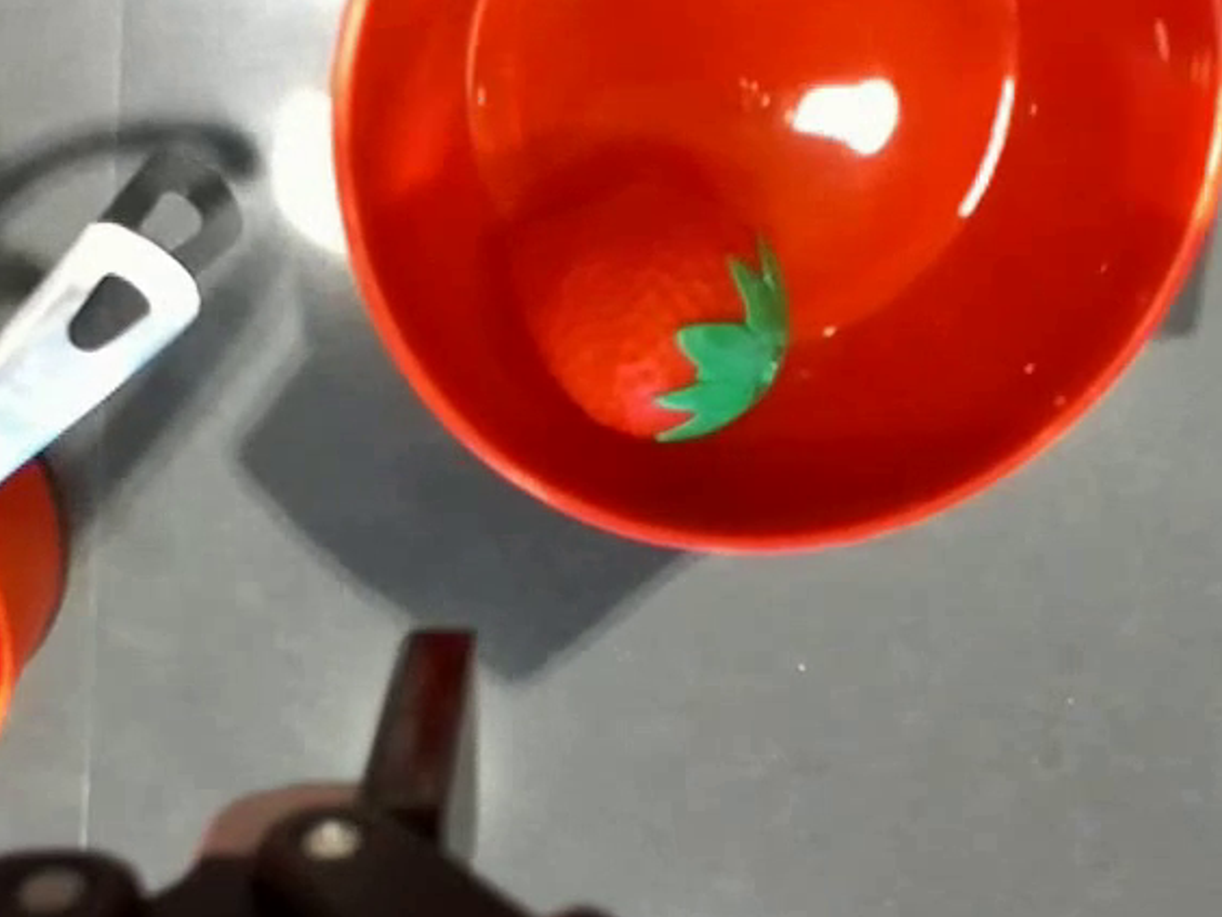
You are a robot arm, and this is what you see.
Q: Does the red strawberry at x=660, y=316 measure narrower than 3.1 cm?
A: No.
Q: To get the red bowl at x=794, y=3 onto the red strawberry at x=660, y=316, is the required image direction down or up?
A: down
